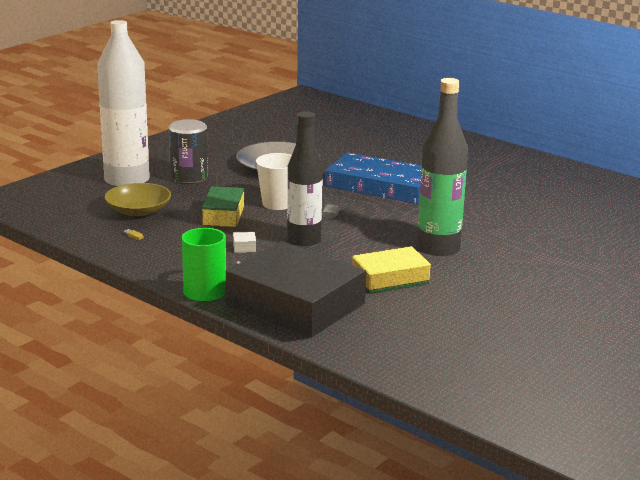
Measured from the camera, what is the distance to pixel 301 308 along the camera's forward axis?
1757 mm

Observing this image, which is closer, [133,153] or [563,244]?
[563,244]

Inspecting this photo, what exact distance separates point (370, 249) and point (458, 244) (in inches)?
5.99

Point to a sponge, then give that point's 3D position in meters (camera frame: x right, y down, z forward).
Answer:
(393, 269), at (0.118, 0.047, 1.896)

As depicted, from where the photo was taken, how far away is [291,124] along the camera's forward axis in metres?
2.626

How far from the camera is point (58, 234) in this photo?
207.8 cm

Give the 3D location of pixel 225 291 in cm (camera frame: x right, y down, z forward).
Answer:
(-15.1, 8.2, 188.6)

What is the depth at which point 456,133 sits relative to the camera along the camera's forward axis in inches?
76.90

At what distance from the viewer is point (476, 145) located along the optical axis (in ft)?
8.293

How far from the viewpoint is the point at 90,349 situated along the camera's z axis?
337.8 cm

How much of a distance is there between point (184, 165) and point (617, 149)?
2.857 feet

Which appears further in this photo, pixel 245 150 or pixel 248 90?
pixel 248 90

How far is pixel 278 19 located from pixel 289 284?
187.93 inches

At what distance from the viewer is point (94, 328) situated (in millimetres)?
3489

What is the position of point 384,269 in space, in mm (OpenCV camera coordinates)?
(104, 47, 1894)

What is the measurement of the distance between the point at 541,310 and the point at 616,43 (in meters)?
0.714

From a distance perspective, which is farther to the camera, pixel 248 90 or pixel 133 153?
pixel 248 90

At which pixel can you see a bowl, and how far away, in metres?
(138,198), 2.212 metres

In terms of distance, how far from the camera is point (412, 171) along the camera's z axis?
2.289 m
